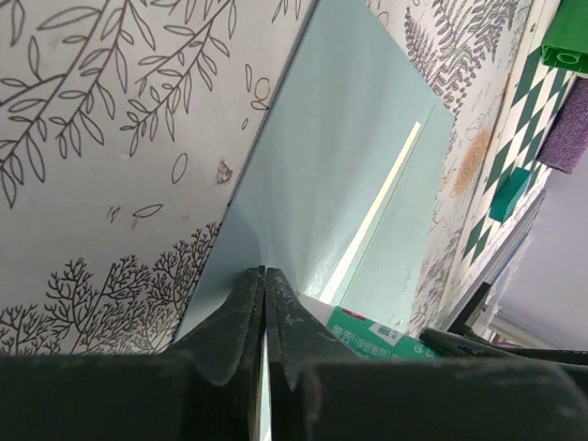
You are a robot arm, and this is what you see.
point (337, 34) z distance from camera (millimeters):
133
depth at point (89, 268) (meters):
0.10
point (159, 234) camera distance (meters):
0.11
